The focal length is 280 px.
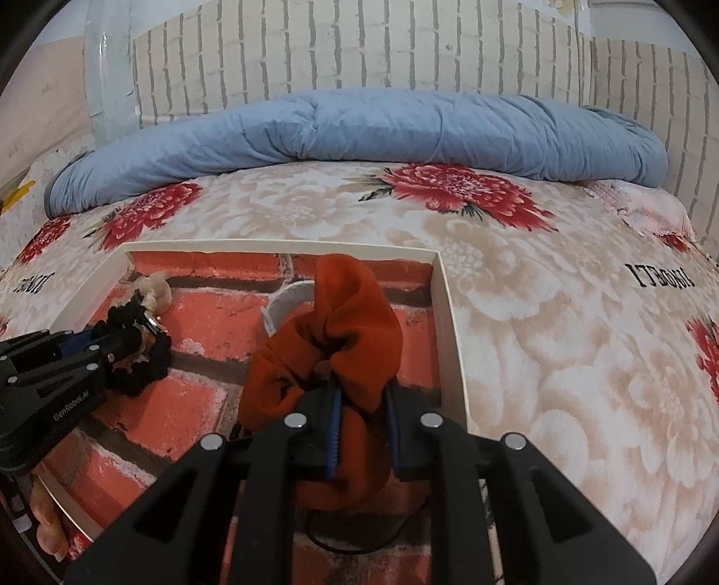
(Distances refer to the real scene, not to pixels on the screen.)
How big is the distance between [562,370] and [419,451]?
0.146 m

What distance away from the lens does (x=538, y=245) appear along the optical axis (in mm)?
262

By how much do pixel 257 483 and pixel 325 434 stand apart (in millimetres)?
26

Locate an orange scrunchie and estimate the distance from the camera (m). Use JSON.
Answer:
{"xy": [345, 325], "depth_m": 0.104}

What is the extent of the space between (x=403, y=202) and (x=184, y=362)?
298 millimetres

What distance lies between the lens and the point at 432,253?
0.664 feet

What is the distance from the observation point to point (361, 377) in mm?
94

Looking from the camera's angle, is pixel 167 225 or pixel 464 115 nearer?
pixel 167 225

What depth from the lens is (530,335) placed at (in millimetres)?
172

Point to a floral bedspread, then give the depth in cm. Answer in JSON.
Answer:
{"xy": [539, 315], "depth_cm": 18.3}

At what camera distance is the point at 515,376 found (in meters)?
0.152

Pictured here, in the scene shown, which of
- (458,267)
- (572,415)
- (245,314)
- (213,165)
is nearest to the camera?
(572,415)

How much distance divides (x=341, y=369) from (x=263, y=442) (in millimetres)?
41

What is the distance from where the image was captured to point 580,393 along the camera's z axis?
0.431 feet

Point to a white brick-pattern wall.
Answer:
(359, 50)

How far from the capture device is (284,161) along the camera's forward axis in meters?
0.503

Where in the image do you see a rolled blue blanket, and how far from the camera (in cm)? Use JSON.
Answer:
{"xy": [359, 130], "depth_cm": 45.3}

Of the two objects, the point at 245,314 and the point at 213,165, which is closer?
the point at 245,314

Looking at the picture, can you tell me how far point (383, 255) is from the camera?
0.685 feet

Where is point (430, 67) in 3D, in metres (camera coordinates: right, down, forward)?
(0.231, -0.753, 0.666)

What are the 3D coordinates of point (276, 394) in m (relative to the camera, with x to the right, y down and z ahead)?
(-0.033, 0.039, 0.101)
